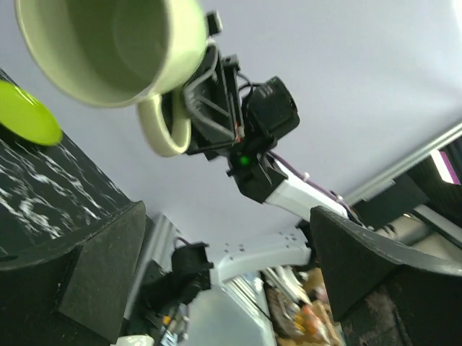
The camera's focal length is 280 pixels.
Along the horizontal axis, is the handle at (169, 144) to the left of the gripper?
[A] No
[B] Yes
B
Is the gripper to the left or right of the mug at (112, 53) in the image?
[A] left
[B] right
B
Up or down: where is the handle in the image relative to the mug?
[A] up
[B] down
B
